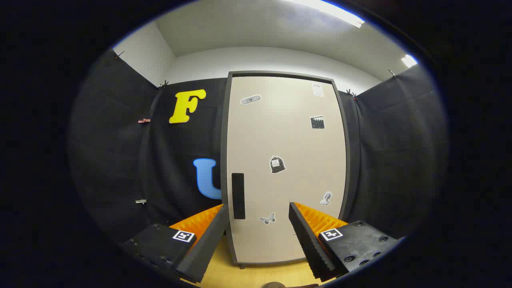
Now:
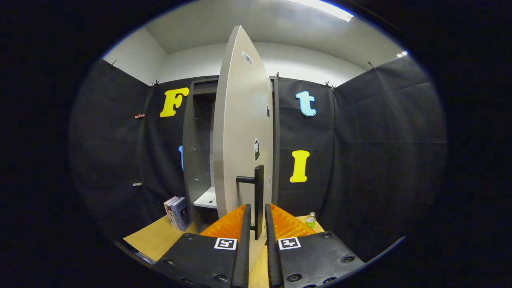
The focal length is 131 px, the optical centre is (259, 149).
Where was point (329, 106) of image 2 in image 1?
[352, 114]
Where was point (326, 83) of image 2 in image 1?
[347, 91]
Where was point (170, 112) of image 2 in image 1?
[182, 118]
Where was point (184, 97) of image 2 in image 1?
[200, 100]
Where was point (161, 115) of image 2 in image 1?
[170, 121]
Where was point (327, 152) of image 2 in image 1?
[354, 162]
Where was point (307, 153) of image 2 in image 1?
hidden
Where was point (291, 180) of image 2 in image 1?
hidden
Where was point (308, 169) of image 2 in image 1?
hidden
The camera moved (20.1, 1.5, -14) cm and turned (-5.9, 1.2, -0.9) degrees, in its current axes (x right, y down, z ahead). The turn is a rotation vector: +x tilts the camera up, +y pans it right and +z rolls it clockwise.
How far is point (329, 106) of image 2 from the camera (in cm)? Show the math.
In image 1: (352, 114)
Lens distortion: too large to triangulate
Estimated depth ≈ 112.5 cm
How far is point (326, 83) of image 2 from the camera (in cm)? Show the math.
In image 1: (347, 91)
Lens distortion: too large to triangulate
Estimated depth ≈ 113.1 cm
